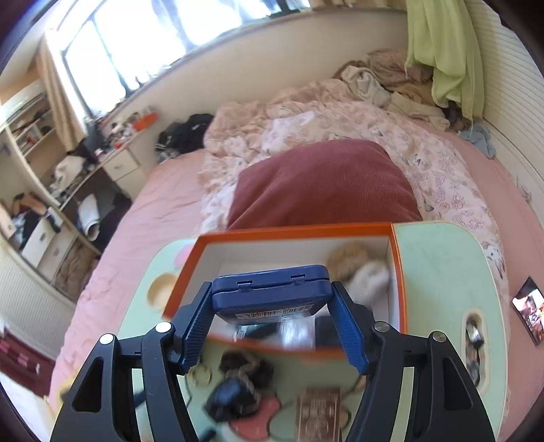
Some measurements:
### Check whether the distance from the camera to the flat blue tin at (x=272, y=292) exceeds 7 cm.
Yes.

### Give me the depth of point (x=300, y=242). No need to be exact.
26 cm.

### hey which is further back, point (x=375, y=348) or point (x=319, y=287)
Point (x=319, y=287).

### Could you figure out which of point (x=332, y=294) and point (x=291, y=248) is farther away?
Point (x=291, y=248).

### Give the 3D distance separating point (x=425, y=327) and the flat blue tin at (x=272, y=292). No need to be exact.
20 cm.

